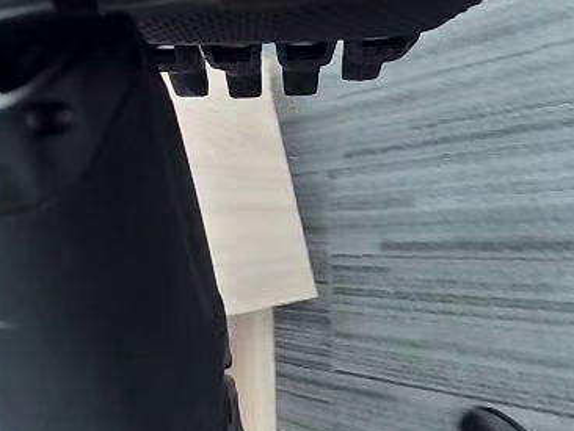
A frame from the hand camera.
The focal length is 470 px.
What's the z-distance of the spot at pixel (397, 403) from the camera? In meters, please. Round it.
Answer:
Roughly 0.72 meters.
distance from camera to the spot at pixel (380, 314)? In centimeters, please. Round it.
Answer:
The camera is 73 centimeters from the spot at pixel (380, 314).
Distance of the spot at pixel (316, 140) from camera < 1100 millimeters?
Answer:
yes
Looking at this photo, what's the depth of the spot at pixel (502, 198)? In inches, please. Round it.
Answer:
About 25 inches.
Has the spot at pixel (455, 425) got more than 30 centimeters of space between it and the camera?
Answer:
yes
